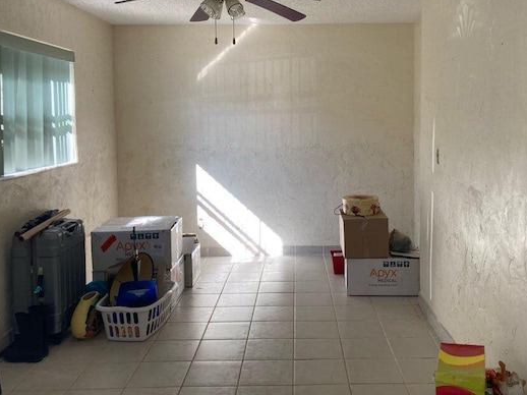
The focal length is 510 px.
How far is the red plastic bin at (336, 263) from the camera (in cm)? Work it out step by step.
Edge pixels: (336, 249), (340, 275)
True span ≈ 24.2 cm
Span in the image = √((340 - 336)² + (275 - 249)²) = 26 px
Distance = focal length × true span / span in the image = 510 × 24.2 / 26 = 474.7 cm
